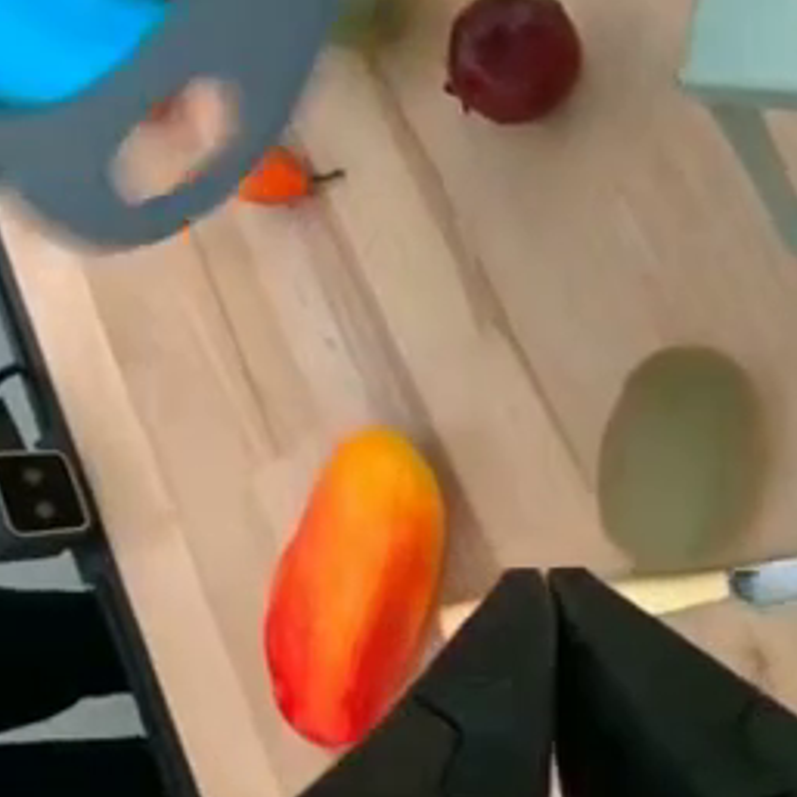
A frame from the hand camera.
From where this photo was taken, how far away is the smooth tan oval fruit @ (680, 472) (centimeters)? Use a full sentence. From where the picture was taken, the smooth tan oval fruit @ (680, 472) is about 31.0 cm away.
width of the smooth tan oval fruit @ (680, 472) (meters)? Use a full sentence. The smooth tan oval fruit @ (680, 472) has a width of 0.051 m.
